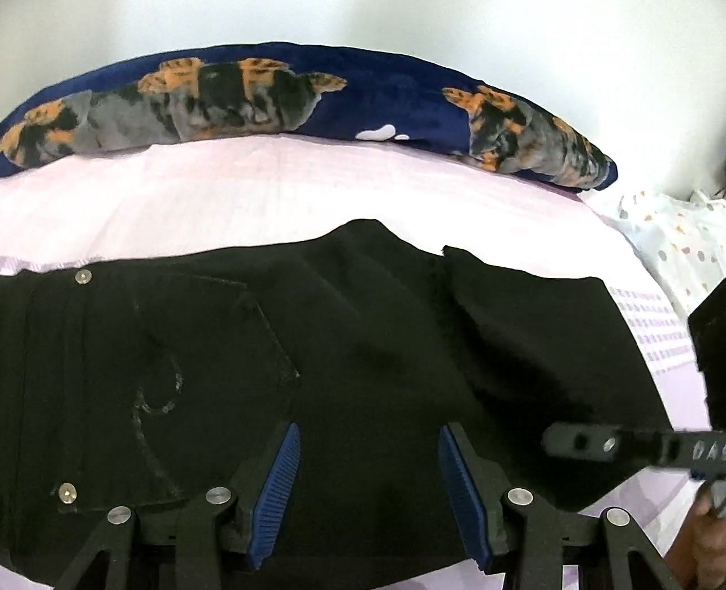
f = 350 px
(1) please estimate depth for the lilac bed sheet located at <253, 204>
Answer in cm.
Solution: 27.8 cm
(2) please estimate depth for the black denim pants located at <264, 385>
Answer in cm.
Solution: 16.6 cm
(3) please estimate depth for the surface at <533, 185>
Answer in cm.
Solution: 52.8 cm
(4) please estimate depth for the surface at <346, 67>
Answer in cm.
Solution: 34.8 cm
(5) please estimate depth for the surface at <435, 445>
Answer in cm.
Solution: 16.8 cm
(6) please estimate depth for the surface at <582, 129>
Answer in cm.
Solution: 58.9 cm
